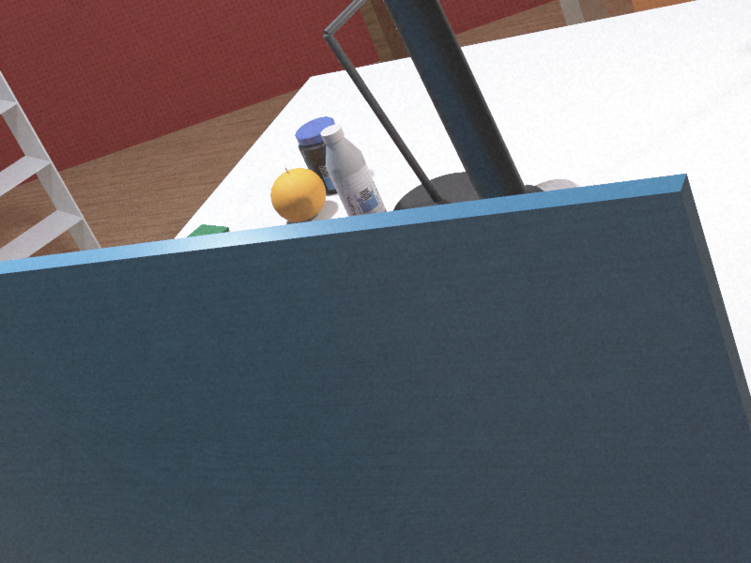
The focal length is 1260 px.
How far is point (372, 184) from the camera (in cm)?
174.3
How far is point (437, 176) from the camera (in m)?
1.785
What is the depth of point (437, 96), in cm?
119.1
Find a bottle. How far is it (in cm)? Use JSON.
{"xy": [350, 174], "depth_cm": 171.8}
